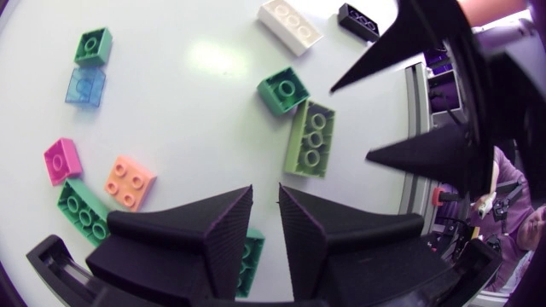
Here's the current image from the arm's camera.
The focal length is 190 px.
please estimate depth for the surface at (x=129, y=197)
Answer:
Close to 4.3 in.
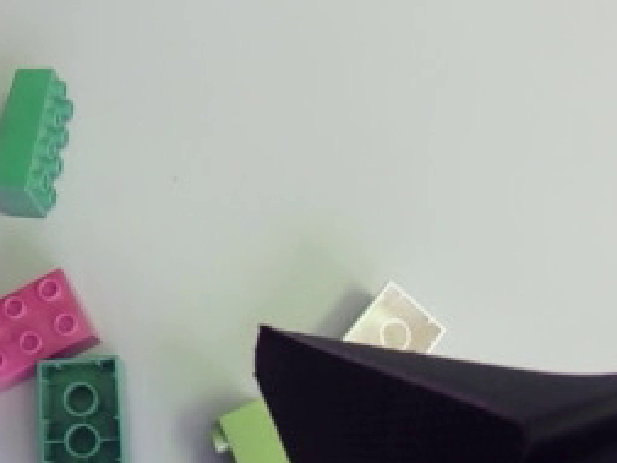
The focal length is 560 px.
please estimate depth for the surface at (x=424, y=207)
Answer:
Close to 10.3 in.
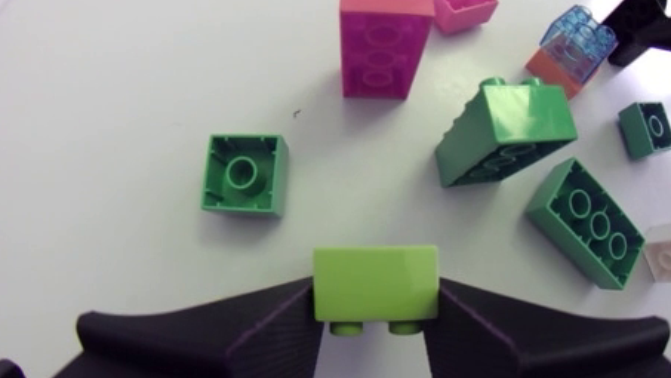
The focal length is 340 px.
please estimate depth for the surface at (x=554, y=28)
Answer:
Close to 4.8 in.
